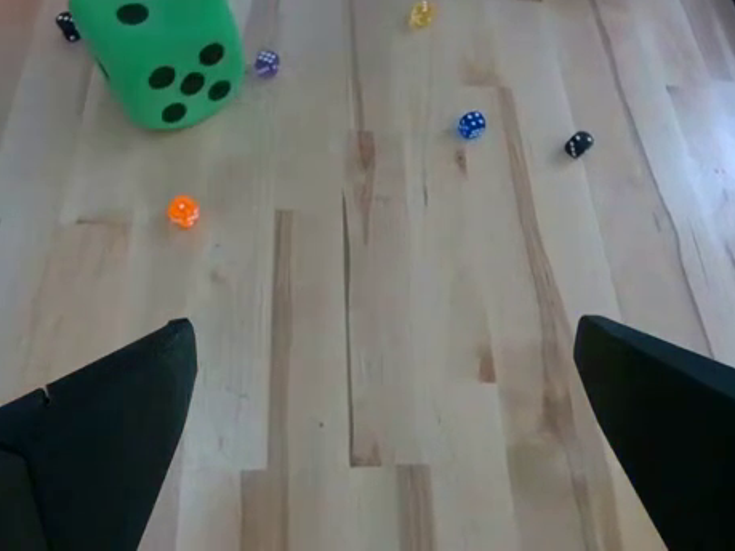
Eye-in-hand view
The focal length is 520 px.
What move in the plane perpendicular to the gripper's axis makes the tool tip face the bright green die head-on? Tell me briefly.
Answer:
Translate 11.9 cm left and 7.7 cm up.
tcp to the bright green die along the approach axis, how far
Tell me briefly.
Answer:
The bright green die: 21.7 cm.
